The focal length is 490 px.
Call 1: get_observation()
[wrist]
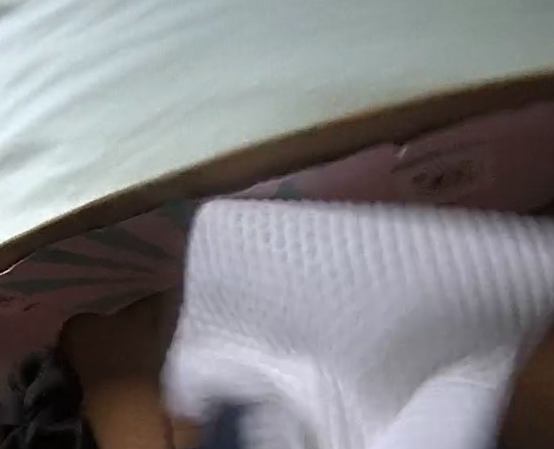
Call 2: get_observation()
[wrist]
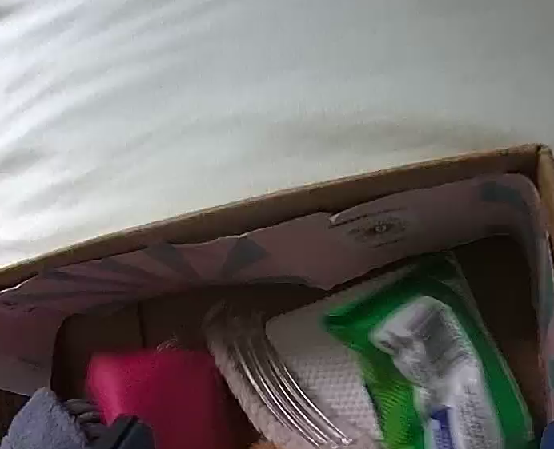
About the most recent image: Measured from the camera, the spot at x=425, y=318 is six inches away.
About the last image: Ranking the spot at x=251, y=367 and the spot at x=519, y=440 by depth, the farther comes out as the spot at x=251, y=367.
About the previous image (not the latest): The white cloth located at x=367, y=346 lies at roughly four inches from the camera.
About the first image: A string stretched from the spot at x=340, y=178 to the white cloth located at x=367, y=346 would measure two inches.
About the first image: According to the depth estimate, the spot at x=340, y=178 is five inches from the camera.
